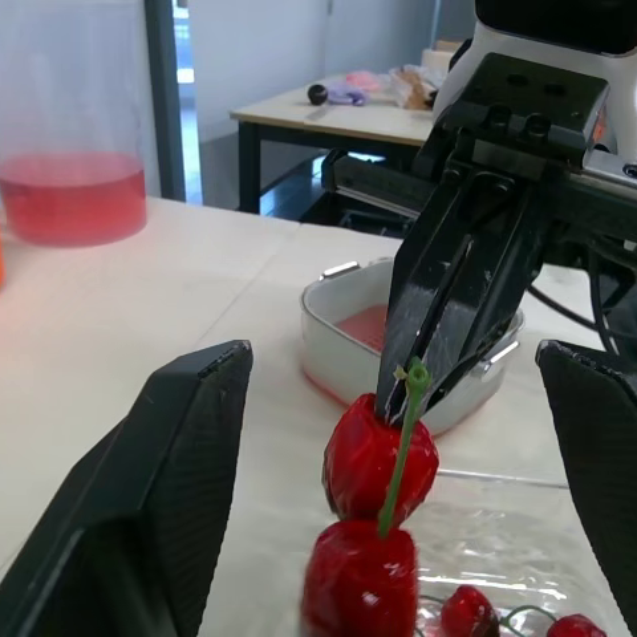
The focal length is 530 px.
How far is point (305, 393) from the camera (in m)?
0.41
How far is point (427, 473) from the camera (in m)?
0.10
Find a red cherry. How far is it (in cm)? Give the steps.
Location: (469, 616)
Endpoints: (442, 611), (494, 611)
Size in pixels = 494 - 442 = 52 px
True size ≈ 2.5 cm
Distance = focal length × true size / size in pixels = 530 × 2.5 / 52 = 25.5 cm
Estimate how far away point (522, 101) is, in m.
0.13
